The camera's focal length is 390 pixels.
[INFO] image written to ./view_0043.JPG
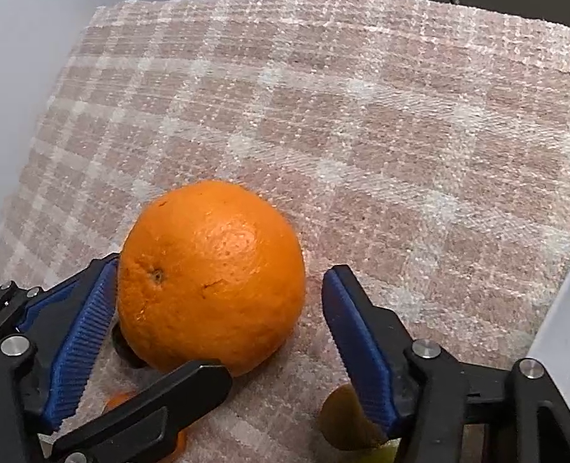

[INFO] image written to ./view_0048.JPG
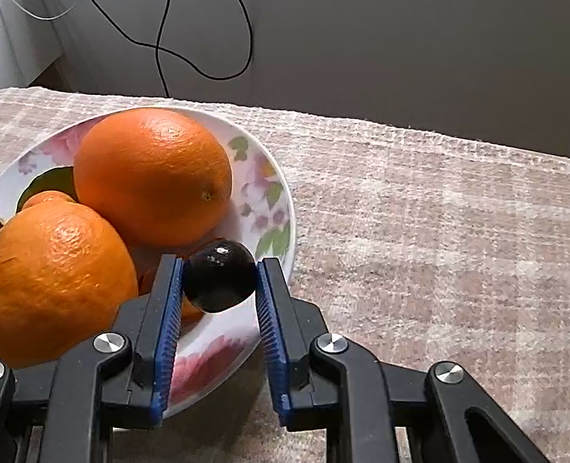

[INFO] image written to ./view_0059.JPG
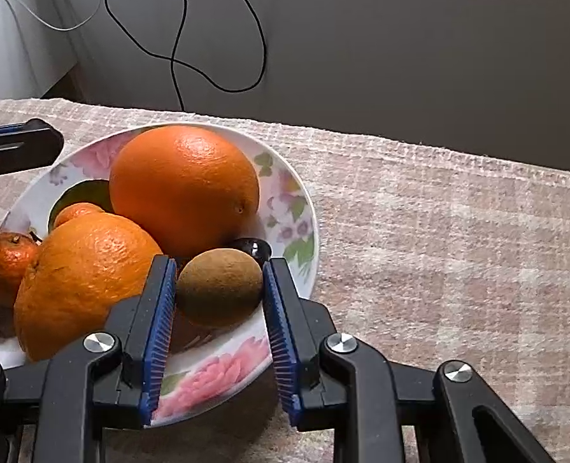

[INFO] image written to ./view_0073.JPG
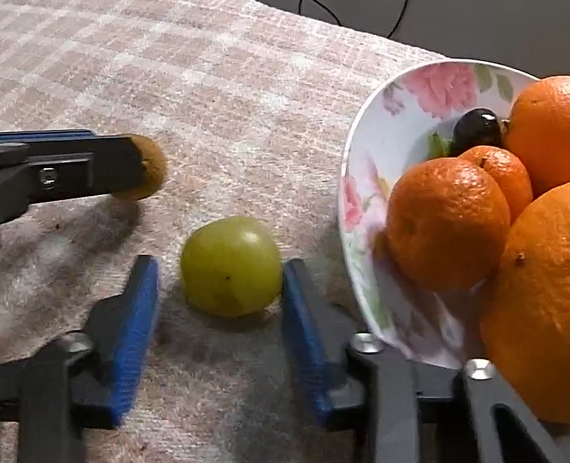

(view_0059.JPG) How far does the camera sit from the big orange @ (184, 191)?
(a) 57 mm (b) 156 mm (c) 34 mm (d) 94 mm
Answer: b
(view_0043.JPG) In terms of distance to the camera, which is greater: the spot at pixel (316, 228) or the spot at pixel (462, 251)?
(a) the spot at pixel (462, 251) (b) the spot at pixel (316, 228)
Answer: b
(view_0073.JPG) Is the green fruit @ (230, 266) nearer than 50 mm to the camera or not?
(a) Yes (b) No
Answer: b
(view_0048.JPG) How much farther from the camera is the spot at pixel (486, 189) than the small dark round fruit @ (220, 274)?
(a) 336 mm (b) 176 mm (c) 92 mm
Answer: c
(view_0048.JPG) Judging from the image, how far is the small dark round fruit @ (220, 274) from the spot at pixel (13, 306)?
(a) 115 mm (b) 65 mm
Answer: b
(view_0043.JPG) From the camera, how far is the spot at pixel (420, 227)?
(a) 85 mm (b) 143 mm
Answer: b
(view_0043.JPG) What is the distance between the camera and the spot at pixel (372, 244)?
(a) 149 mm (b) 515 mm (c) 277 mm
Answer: a
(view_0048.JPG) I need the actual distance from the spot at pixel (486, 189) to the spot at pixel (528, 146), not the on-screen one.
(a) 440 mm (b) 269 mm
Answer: a
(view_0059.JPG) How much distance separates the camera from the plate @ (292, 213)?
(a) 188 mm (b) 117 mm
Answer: a
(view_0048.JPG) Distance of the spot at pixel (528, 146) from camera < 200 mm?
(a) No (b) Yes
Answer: a
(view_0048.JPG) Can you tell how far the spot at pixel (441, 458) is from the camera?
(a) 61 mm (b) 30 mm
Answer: a
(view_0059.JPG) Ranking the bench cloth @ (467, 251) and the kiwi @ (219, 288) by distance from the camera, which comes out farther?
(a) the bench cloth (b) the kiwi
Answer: a
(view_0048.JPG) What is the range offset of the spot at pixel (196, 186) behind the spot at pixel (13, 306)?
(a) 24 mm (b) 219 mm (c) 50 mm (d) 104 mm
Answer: c
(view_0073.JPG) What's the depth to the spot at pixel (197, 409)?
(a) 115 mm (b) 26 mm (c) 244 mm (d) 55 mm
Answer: a
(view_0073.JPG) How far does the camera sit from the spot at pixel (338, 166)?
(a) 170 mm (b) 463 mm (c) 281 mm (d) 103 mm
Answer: a
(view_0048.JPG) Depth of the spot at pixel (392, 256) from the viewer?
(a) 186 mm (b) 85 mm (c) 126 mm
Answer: a
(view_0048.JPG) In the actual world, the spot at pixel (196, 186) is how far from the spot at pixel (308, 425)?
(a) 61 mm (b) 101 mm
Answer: b
